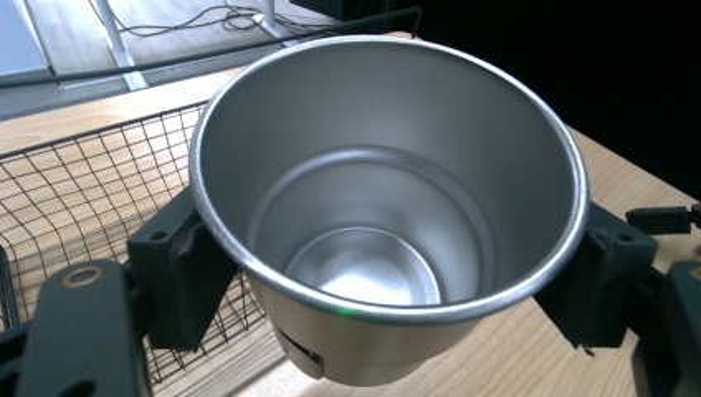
Between the spot at 205,341 and the spot at 169,123, what's closest to the camera? Answer in a sentence. Answer: The nearer one is the spot at 205,341.
Depth of the spot at 27,258 from the viewer, in mm? Answer in a sentence. Answer: That's 245 millimetres.
Out of the spot at 128,43 and the spot at 511,321, which one is the farther away? Answer in a sentence. Answer: The spot at 128,43 is farther.
which of the spot at 673,247 and the spot at 217,38 does the camera see from farther away
Answer in a sentence. Answer: My answer is the spot at 217,38.
